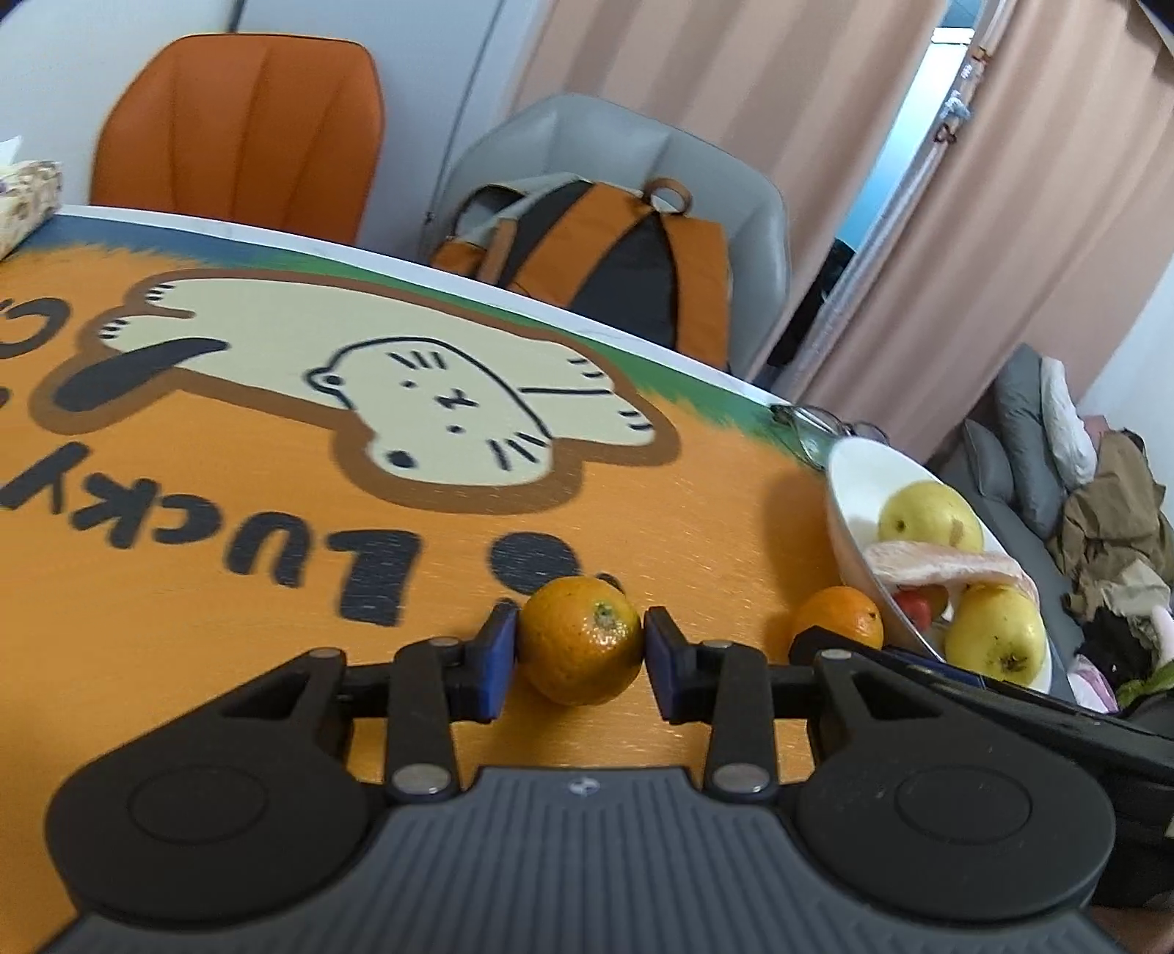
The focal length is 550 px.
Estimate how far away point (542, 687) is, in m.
0.139
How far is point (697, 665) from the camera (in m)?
0.108
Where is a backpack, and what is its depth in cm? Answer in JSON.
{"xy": [605, 253], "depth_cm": 57.7}
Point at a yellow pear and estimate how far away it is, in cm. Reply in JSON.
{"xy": [927, 511], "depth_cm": 25.6}
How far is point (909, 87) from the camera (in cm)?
96.0
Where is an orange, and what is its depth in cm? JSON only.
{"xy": [580, 641], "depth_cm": 13.4}
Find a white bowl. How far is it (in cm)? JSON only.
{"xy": [866, 472], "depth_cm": 31.4}
